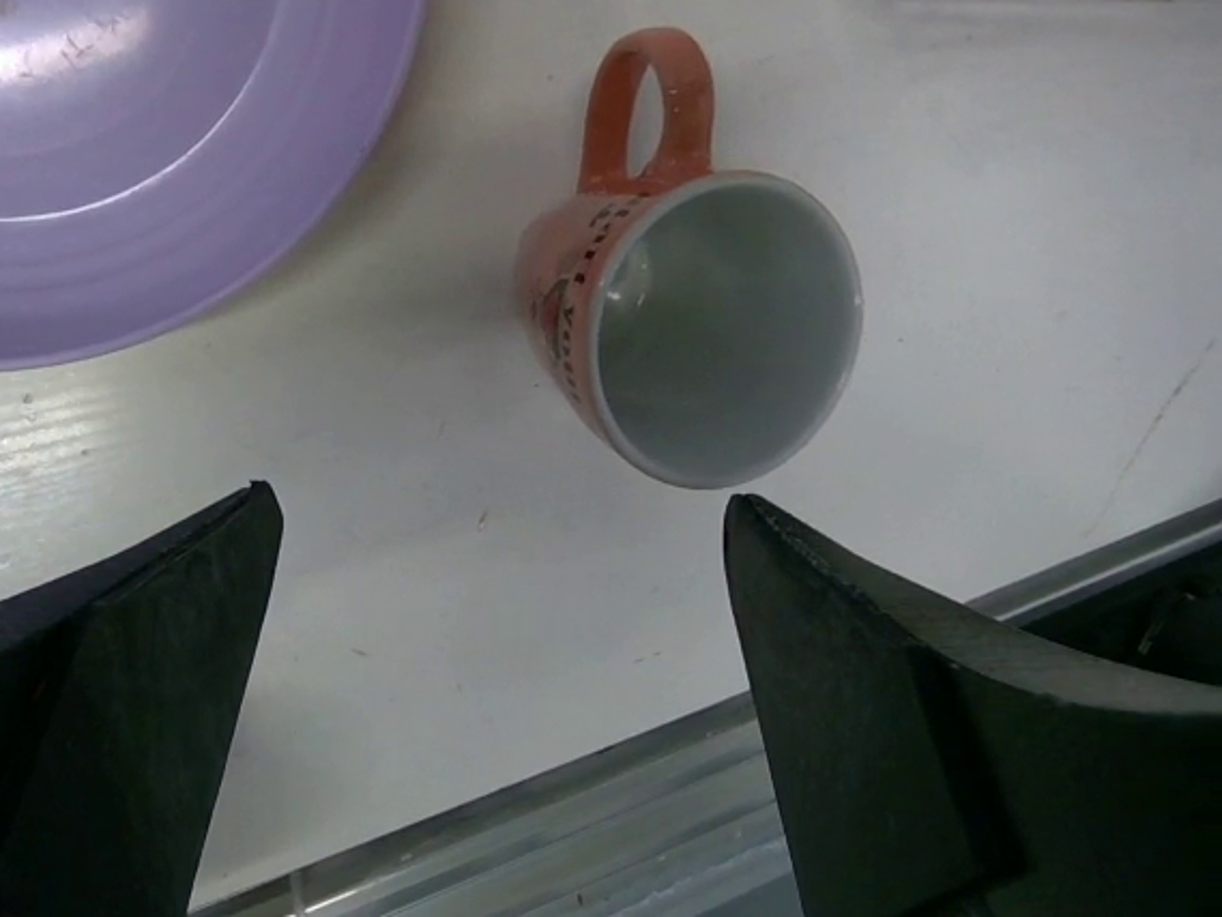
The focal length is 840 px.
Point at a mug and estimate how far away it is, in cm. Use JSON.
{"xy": [690, 293], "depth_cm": 24.3}
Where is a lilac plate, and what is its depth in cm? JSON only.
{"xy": [117, 89], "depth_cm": 19.4}
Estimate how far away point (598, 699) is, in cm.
31.2
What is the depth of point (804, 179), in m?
0.275
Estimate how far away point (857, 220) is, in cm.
28.6
